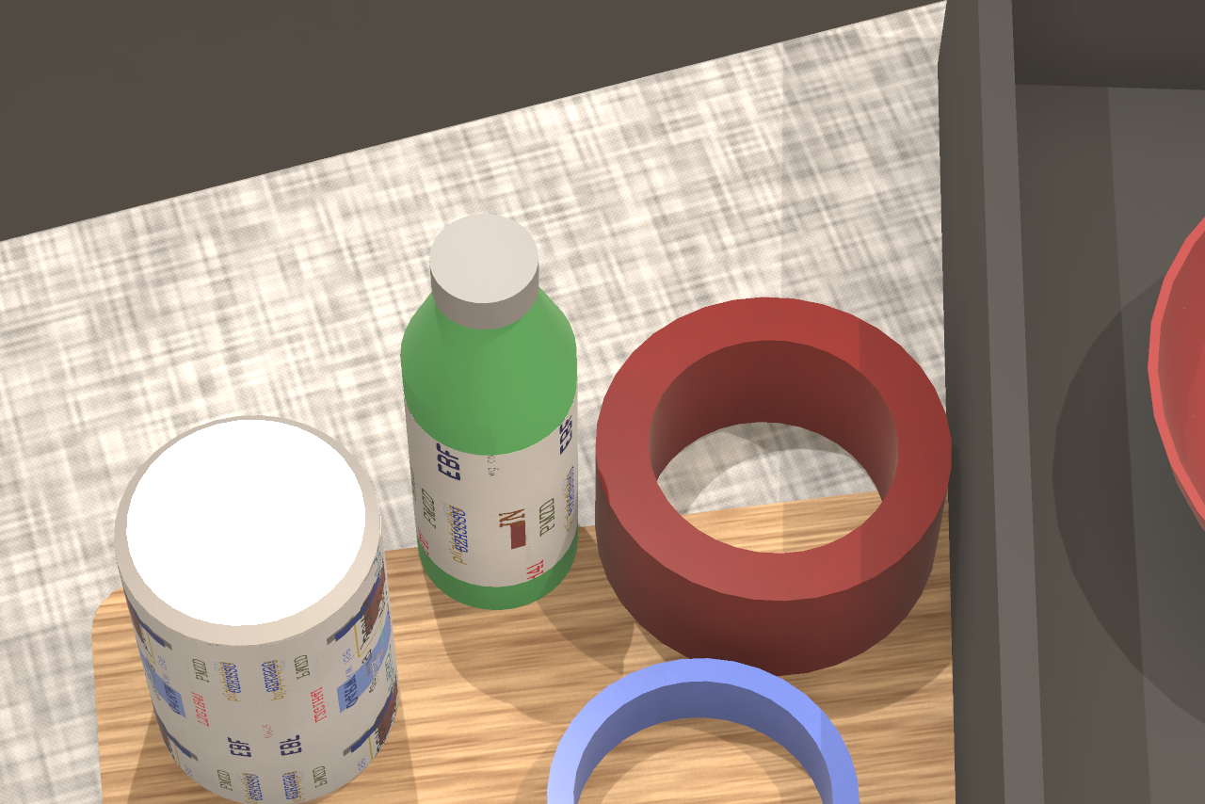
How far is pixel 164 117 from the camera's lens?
207.7 centimetres

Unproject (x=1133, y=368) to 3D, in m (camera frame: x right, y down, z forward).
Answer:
(0.173, -0.011, 1.046)

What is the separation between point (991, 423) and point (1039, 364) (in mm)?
154

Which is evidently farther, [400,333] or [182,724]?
[400,333]

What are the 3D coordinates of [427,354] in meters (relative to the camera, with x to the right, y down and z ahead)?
(-0.049, -0.013, 0.905)

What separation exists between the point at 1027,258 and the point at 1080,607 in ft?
0.43

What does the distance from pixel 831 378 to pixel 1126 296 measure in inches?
4.67

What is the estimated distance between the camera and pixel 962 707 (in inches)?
37.56

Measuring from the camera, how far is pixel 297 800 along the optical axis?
95.9cm

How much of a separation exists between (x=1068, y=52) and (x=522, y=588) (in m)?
0.27

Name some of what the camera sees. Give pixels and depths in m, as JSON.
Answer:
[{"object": "bottle", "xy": [491, 420], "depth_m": 0.908}]

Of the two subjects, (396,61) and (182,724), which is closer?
(182,724)

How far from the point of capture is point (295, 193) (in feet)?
3.57

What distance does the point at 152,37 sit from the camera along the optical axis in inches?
83.17

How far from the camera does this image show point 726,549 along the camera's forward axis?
957mm

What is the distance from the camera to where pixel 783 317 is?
1.00 meters

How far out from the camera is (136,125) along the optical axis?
2.07 m

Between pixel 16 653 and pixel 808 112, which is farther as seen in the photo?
pixel 808 112
